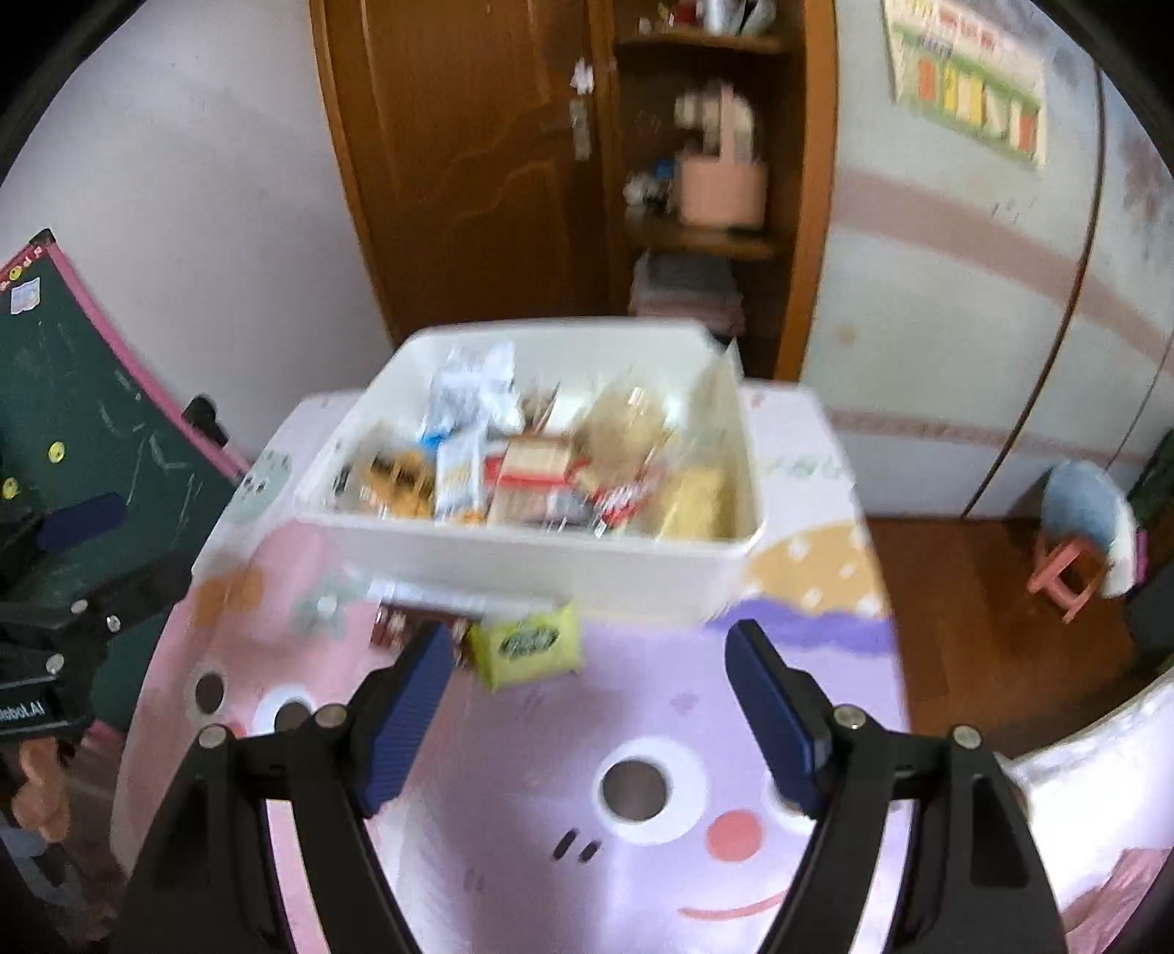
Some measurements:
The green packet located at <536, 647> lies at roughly 27.0 centimeters from the camera.
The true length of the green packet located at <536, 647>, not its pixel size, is 7.1 centimeters.
